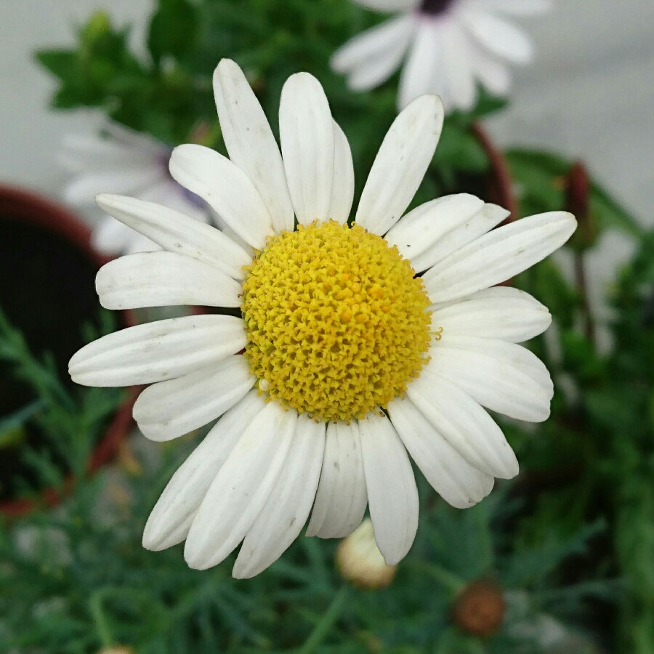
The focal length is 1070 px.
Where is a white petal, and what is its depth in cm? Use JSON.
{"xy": [157, 350], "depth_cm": 8.8}
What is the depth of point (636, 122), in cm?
21.0
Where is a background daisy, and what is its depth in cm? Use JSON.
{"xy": [122, 175], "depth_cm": 14.5}
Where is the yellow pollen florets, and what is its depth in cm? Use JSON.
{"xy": [333, 321], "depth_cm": 9.5}
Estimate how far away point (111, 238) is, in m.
0.145
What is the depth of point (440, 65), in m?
0.146
